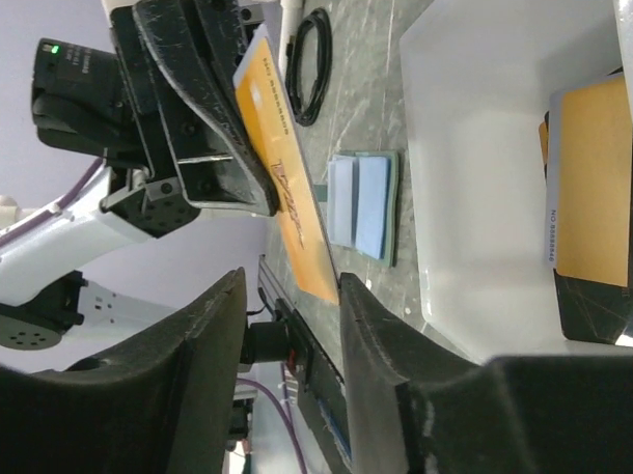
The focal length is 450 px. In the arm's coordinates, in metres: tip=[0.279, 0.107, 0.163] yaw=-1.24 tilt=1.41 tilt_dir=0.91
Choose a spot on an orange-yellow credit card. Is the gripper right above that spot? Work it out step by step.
Orange-yellow credit card: pixel (285, 174)
Spot straight below the gripper: (608, 277)
Offset right in the picture ≈ -0.010 m
Offset up in the picture ≈ 0.037 m
Picture right, in the arm's axes = (cos(yaw), sin(yaw)) = (cos(-1.24), sin(-1.24)) = (0.325, -0.946)
Picture up, in the arm's axes = (-sin(yaw), cos(yaw)) = (0.946, 0.325)
Move = offset right × picture right + offset up × picture up = -0.010 × (0.325, -0.946) + 0.037 × (0.946, 0.325) = (0.032, 0.021) m
Target = tip + move = (0.279, 0.107) + (0.032, 0.021) = (0.311, 0.128) m
Distance to move = √(0.032² + 0.021²) = 0.038 m
Lined up (within 0.02 m)? 0.038 ≥ 0.02, so no
